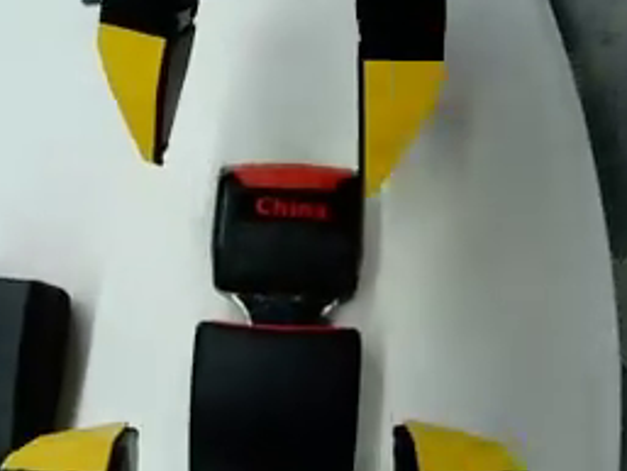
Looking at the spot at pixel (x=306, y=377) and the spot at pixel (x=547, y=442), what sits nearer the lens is the spot at pixel (x=306, y=377).
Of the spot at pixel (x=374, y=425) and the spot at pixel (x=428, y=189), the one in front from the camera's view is the spot at pixel (x=374, y=425).
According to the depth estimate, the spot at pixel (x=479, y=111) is 21 centimetres from the camera.
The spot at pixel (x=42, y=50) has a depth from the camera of 22 centimetres.
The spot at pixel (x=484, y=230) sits 20 centimetres from the camera.
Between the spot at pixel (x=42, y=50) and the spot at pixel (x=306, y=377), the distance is 20 centimetres.
